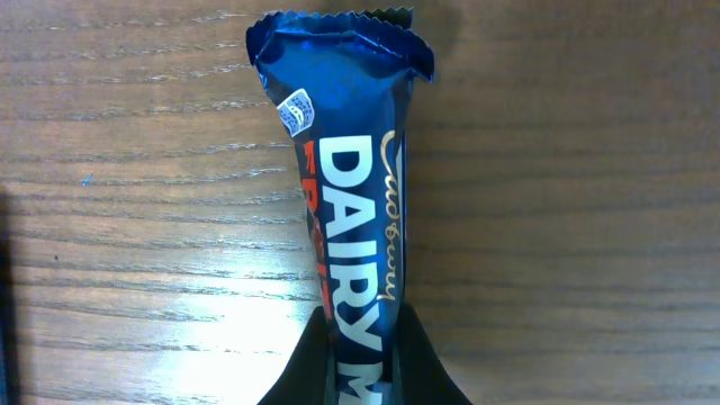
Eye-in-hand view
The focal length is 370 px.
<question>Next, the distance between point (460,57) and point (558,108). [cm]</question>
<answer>2.7 cm.</answer>
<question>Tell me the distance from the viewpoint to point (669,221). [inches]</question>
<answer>3.6 in.</answer>
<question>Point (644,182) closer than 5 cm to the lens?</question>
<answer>No.</answer>
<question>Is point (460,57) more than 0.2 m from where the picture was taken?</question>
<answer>No.</answer>
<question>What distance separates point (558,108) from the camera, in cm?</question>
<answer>9.0 cm.</answer>
